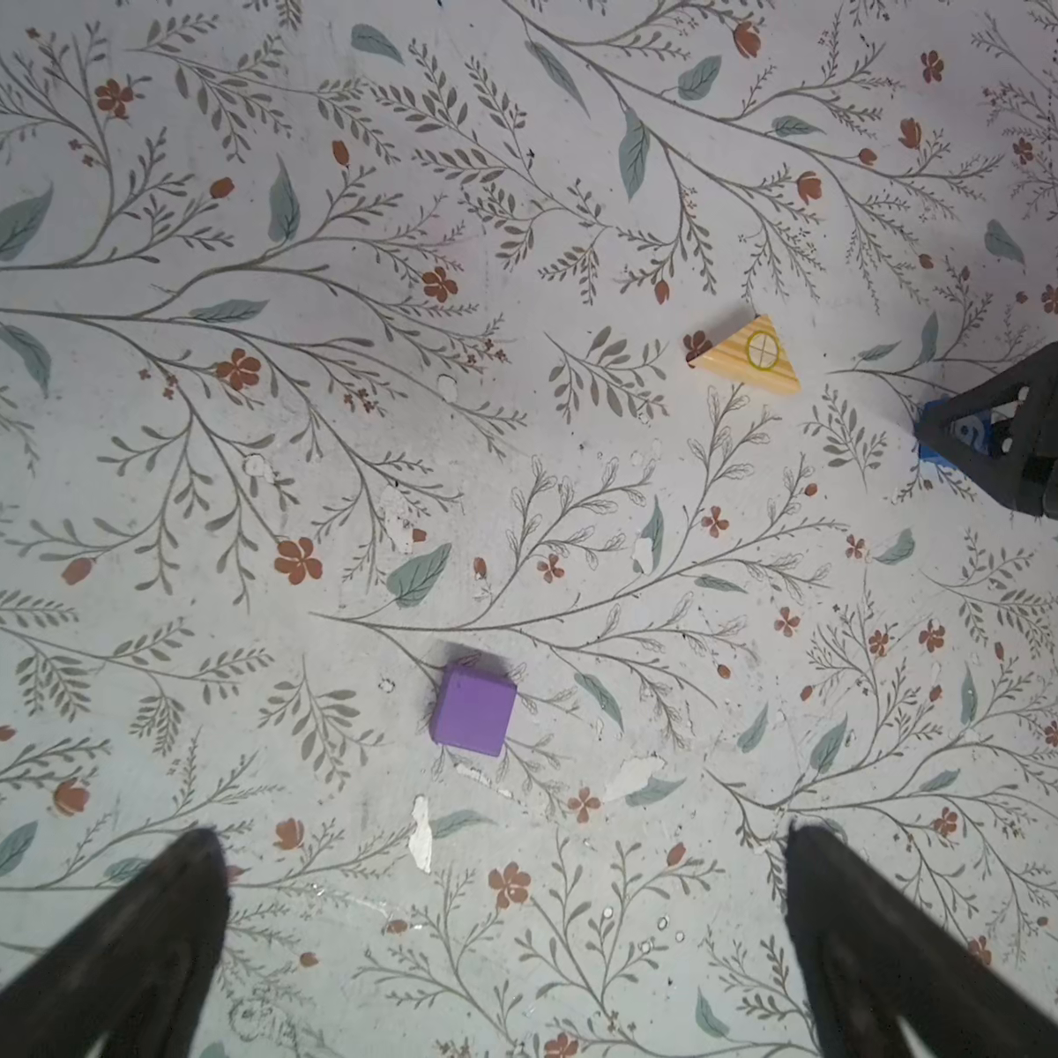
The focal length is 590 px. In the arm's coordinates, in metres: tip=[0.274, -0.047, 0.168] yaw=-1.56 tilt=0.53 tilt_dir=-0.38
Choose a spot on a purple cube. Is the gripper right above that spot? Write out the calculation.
Purple cube: pixel (477, 699)
Spot straight below the gripper: (423, 657)
Offset right in the image ≈ 0.021 m
Offset up in the image ≈ -0.014 m
Image right, in the arm's axes = (cos(yaw), sin(yaw)) = (cos(-1.56), sin(-1.56)) = (0.011, -1.000)
Image up, in the arm's axes = (-sin(yaw), cos(yaw)) = (1.000, 0.011)
Move = offset right × image right + offset up × image up = 0.021 × (0.011, -1.000) + (-0.014) × (1.000, 0.011) = (-0.014, -0.021) m
New position = tip + move = (0.274, -0.047) + (-0.014, -0.021) = (0.260, -0.068) m
Length of the move = √((-0.014)² + (-0.021)²) = 0.025 m
Lined up (within 0.02 m)? 0.025 ≥ 0.02, so no
